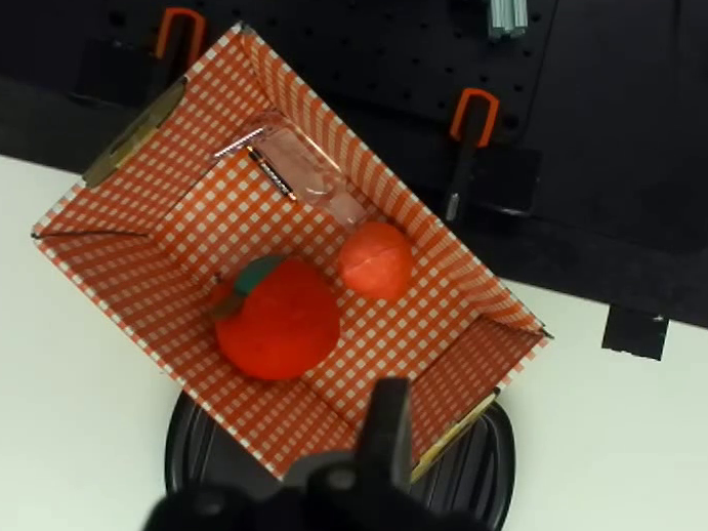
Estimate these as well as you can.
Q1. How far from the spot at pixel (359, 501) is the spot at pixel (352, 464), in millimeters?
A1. 10 mm.

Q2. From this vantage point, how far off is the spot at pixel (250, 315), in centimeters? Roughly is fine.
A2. 48 cm.

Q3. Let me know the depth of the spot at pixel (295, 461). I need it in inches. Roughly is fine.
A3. 19 in.

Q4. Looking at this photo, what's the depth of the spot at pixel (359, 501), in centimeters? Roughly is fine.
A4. 11 cm.

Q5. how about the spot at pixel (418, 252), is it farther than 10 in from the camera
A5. Yes.

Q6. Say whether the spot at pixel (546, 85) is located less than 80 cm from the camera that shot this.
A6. Yes.

